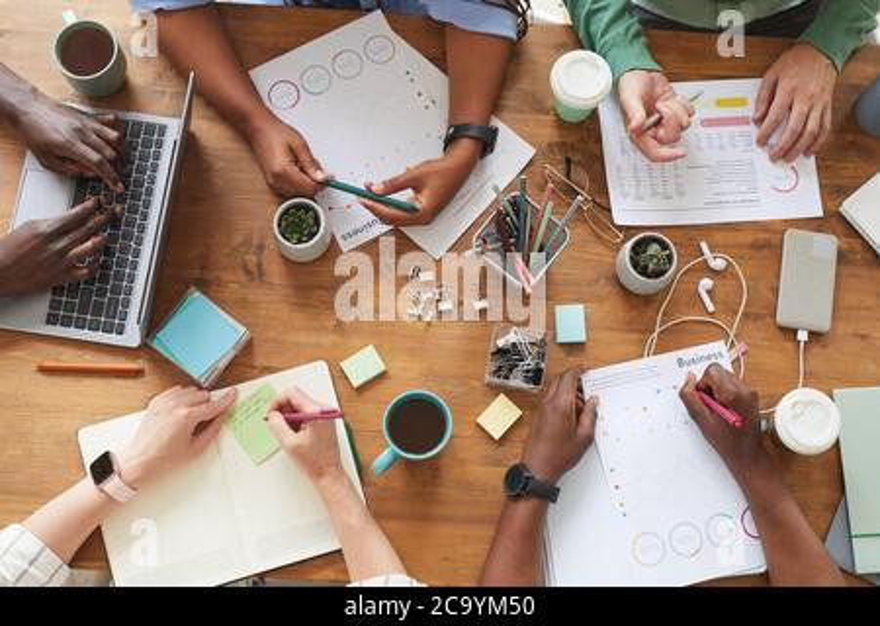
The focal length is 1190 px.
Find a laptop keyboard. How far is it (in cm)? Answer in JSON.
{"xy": [122, 239], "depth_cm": 161.9}
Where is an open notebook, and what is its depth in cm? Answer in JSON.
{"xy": [220, 505], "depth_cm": 155.7}
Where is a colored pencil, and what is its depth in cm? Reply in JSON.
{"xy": [88, 368], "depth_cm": 159.3}
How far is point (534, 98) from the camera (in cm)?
172.4
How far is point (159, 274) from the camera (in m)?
1.631
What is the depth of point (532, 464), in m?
1.561
